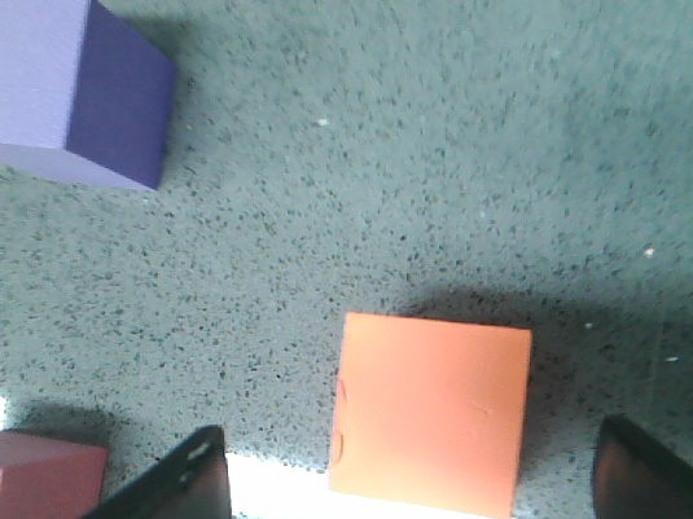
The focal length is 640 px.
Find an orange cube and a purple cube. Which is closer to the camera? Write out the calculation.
Orange cube: at (430, 391), depth ≈ 20.3 cm
Purple cube: at (84, 83), depth ≈ 24.3 cm
Compare the depths: 20.3 < 24.3
Closer to the camera: orange cube
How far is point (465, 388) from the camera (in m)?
0.201
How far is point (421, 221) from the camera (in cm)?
27.1
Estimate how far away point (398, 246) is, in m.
0.272
